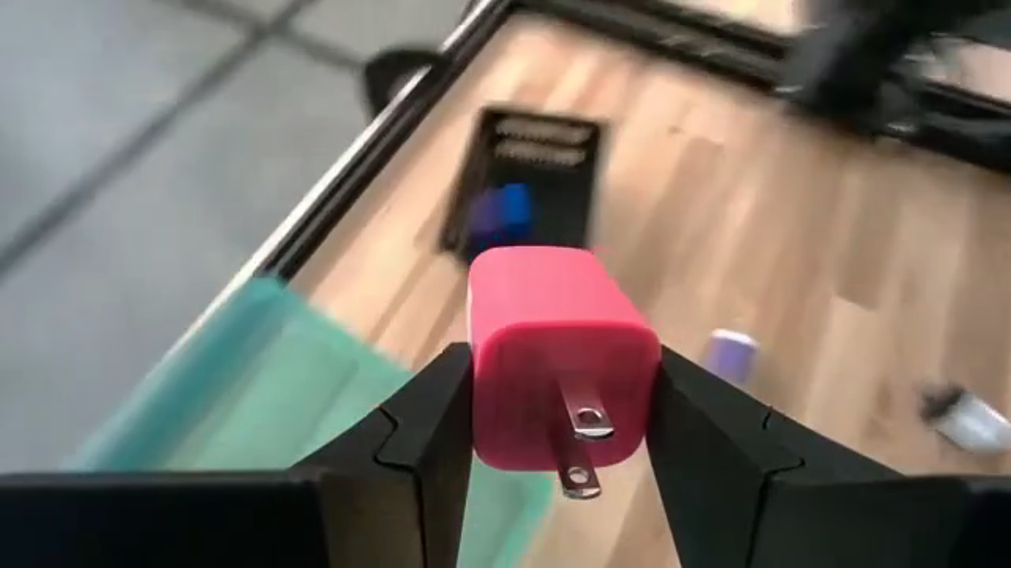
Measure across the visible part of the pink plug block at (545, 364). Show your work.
Actual size ~ 3.2 cm
Opposite edges: (477, 368), (658, 360)
Size in the image = sqrt((658 - 477)**2 + (368 - 360)**2) = 181 px
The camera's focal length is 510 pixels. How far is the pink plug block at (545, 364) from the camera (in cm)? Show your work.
Distance from the camera = focal length * actual size / size in the image = 510 * 3.2 / 181 = 9.0 cm
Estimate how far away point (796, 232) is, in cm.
44.8
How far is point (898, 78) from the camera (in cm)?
47.1
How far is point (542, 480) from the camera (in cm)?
35.8
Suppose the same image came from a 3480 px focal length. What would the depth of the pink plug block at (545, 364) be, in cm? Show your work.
Distance from the camera = focal length * actual size / size in the image = 3480 * 3.2 / 181 = 61.5 cm
